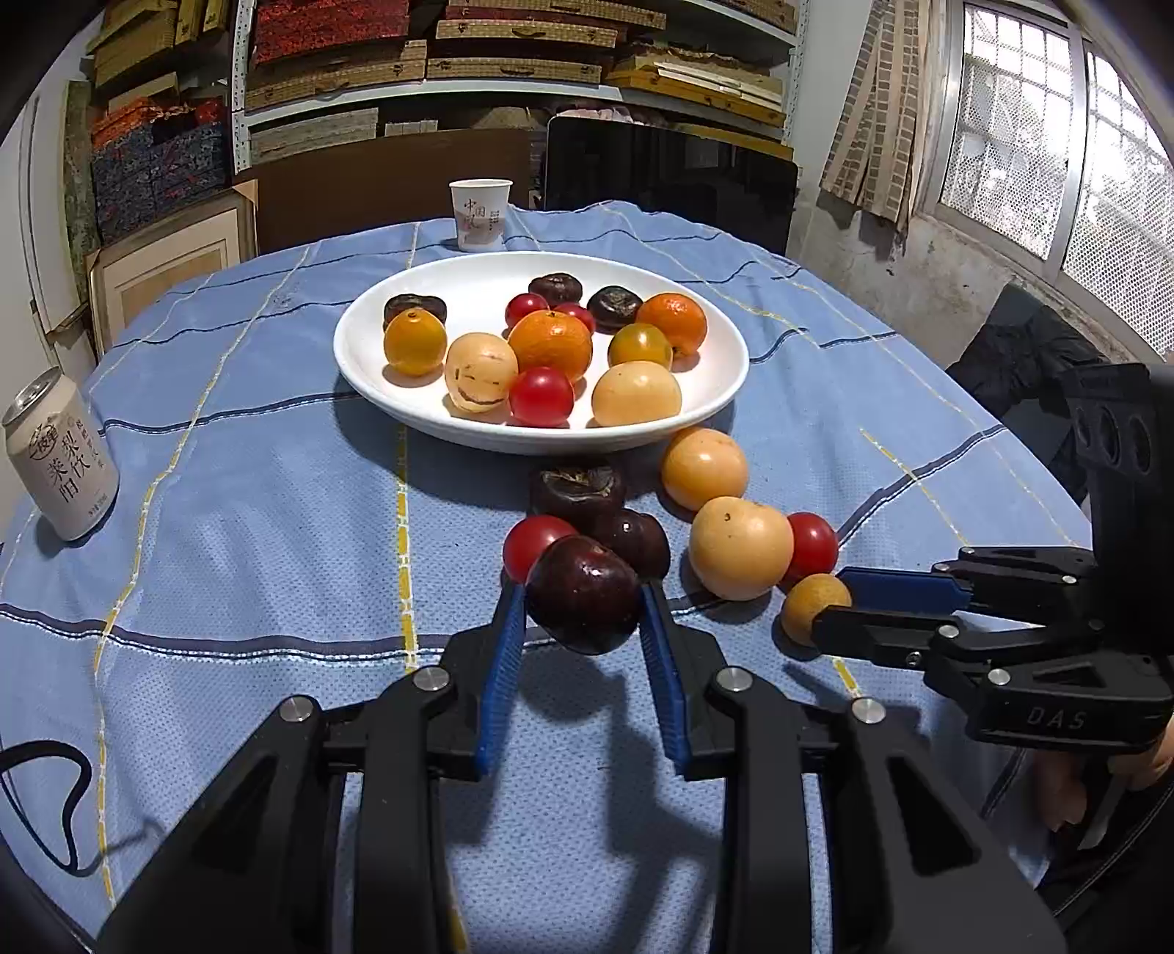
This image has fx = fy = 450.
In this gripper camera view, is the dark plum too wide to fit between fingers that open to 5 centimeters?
no
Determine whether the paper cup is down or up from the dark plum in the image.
up
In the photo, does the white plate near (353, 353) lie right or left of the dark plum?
left
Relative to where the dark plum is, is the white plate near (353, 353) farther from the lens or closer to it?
farther
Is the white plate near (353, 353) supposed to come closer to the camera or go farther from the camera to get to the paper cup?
farther
